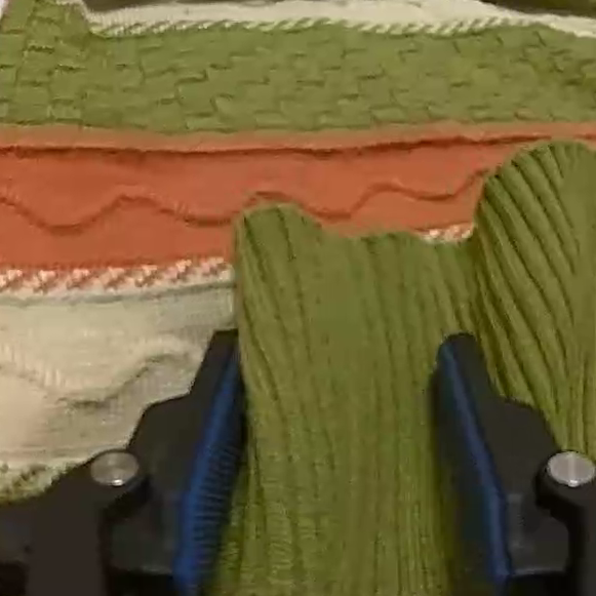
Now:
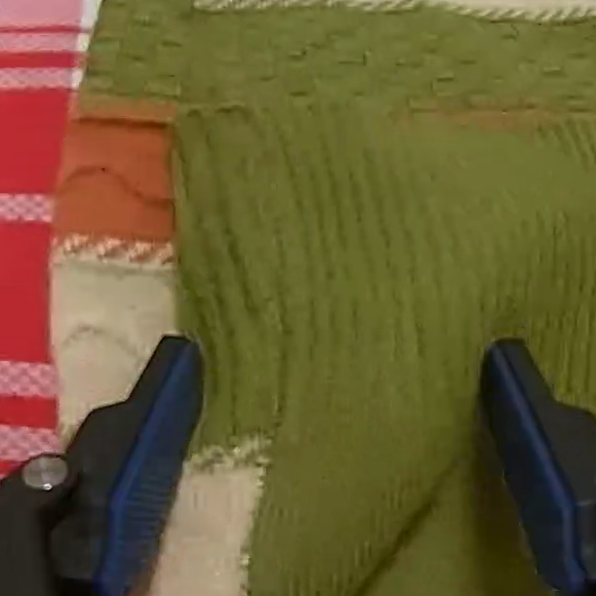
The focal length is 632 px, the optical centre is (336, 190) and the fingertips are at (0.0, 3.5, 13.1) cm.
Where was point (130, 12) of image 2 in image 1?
[26, 39]
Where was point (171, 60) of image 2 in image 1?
[69, 85]
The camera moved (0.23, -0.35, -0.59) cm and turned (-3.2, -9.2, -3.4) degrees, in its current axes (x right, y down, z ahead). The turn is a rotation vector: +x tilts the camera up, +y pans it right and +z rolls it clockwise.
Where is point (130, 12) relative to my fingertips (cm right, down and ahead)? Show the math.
Match in image 1: (26, 39)
Lens distortion: too large to triangulate
Depth ≈ 16.2 cm
Right of the camera ≈ -5.7 cm
Down from the camera ≈ -4.9 cm
From the fingertips = (right, down, depth) - fingertips = (-5.7, -4.9, 16.2) - (0.0, 3.5, 13.1) = (-5.7, -8.4, 3.1) cm
Between the fingers? no
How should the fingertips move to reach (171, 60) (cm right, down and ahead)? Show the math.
Match in image 1: (69, 85)
Lens distortion: too large to triangulate
Depth ≈ 15.9 cm
Right of the camera ≈ -4.3 cm
Down from the camera ≈ -3.4 cm
From the fingertips = (right, down, depth) - fingertips = (-4.3, -3.4, 15.9) - (0.0, 3.5, 13.1) = (-4.3, -6.9, 2.8) cm
Between the fingers? no
